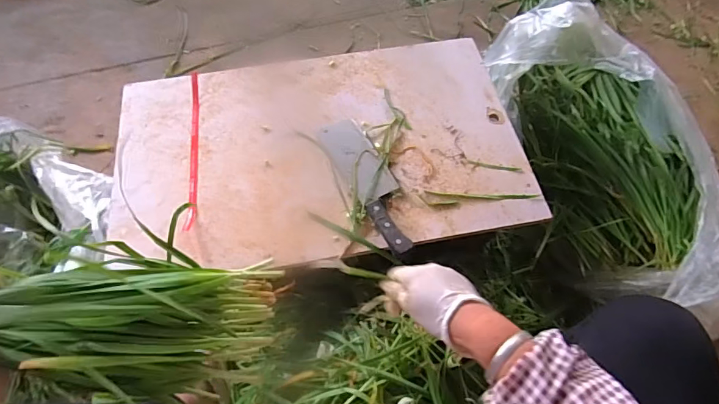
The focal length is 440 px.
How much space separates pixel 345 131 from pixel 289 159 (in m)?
0.108

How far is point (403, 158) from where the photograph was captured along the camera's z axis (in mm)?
731

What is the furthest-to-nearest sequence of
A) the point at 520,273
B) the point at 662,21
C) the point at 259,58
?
the point at 662,21 → the point at 259,58 → the point at 520,273

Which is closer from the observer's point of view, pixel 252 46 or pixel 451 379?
pixel 451 379

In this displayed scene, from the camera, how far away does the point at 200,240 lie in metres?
0.659

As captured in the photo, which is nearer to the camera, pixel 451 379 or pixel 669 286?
pixel 451 379

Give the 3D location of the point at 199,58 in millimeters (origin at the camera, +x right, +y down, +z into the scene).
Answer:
(-474, -426, 1292)

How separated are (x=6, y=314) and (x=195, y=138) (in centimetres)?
44.7

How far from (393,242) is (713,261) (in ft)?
1.728

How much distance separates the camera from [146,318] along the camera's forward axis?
0.398m

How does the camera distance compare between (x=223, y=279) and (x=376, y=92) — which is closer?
(x=223, y=279)

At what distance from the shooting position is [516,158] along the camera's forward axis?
0.738 m

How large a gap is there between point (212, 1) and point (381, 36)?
57.4 centimetres

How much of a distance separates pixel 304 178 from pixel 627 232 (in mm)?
633

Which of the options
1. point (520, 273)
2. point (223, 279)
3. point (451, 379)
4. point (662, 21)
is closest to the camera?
point (223, 279)

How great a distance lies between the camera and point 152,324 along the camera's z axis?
40.1 centimetres

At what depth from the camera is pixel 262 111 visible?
0.793m

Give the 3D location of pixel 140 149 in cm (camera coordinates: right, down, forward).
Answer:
(-37.2, -9.0, 75.0)

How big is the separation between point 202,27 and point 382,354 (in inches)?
47.20

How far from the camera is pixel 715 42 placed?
1.391m

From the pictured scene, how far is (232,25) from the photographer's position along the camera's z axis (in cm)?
137.1

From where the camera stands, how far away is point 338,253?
64.9 cm

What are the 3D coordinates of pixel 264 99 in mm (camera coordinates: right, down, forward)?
(-176, -191, 809)
